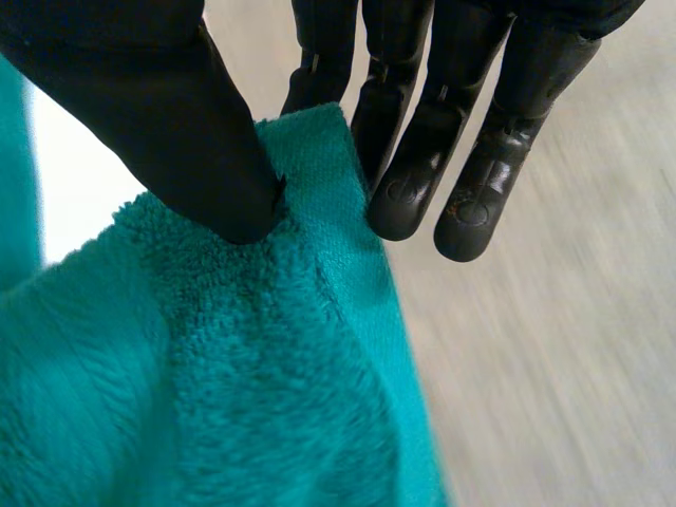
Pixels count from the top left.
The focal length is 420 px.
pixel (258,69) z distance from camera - 27.9 inches
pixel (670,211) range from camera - 19.5 inches
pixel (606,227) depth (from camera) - 20.2 inches
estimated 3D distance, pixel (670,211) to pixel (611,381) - 8.5 inches
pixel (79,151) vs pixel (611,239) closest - pixel (79,151)
